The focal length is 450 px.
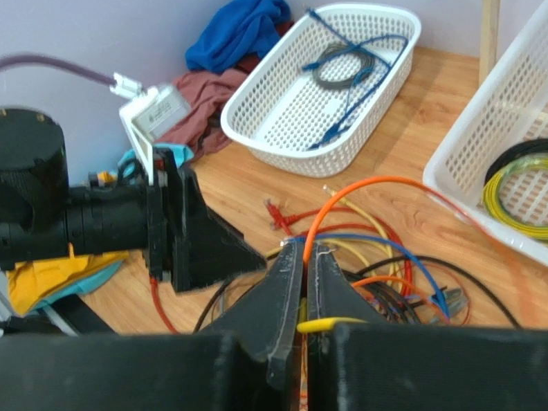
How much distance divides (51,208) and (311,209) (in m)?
0.42

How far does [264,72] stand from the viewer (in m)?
0.79

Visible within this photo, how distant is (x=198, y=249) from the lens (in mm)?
358

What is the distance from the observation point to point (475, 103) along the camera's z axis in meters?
0.53

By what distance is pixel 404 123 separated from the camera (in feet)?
2.33

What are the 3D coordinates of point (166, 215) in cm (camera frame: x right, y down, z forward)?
(-8.2, 0.8, 35.0)

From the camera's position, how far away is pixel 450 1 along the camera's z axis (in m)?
0.70

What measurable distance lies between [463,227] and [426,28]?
1.305 ft

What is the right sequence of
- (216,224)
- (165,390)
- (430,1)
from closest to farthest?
(165,390) < (216,224) < (430,1)

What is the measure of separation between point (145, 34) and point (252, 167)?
1.081ft

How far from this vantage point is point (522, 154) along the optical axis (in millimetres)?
562

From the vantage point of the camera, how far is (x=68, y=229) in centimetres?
33.3

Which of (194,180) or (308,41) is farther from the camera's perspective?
(308,41)

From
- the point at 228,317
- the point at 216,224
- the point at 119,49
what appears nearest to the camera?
the point at 228,317

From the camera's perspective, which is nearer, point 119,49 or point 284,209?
point 284,209

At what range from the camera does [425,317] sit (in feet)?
1.70

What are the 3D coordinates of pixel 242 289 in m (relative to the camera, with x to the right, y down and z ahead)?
(-0.043, 0.117, 0.630)

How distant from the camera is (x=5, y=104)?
0.71 m

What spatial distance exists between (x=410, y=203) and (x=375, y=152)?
0.11 metres

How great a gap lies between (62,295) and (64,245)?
1.367 ft

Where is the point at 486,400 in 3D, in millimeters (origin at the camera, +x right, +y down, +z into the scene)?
(15, 14, 30)

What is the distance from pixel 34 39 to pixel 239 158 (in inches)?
14.40

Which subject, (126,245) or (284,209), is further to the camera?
(284,209)
